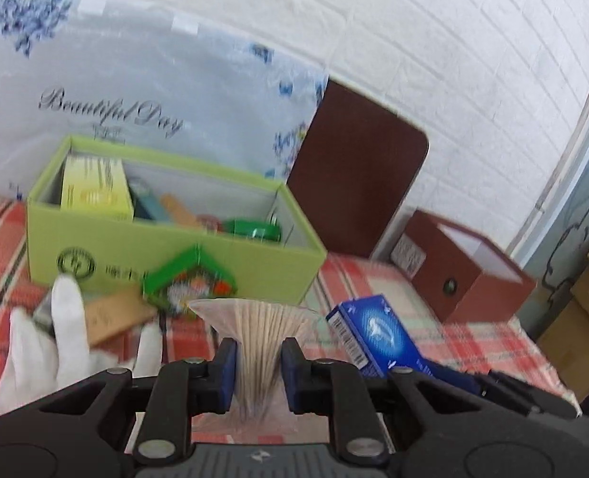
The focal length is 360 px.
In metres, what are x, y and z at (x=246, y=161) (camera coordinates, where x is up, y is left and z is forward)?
(0.098, 0.059, 0.432)

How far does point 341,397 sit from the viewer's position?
0.080 meters

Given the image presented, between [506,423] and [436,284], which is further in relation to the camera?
[436,284]

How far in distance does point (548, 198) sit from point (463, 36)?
53.4cm

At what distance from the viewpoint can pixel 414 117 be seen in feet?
1.659

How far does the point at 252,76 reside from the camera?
37.4cm

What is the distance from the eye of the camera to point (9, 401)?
0.157 metres

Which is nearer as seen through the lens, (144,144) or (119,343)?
(119,343)

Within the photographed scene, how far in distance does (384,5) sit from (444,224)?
42.1 centimetres

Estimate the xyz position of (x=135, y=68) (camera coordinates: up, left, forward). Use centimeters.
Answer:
(18.7, 16.5, 32.1)

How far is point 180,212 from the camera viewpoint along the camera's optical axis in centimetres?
36.6

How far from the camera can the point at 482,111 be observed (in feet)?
1.780

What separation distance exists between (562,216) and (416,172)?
657mm

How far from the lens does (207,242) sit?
0.945ft

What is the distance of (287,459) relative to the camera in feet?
0.176

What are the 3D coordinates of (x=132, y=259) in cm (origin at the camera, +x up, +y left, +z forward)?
(-1.6, 13.5, 27.5)

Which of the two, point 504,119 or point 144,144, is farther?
point 504,119

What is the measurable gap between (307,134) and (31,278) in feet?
1.172

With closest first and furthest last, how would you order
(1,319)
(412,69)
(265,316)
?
(265,316) < (1,319) < (412,69)

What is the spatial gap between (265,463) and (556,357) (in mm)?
1595

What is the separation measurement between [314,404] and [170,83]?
361 millimetres

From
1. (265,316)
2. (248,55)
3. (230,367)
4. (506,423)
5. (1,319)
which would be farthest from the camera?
(248,55)

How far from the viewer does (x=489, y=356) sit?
0.511 meters
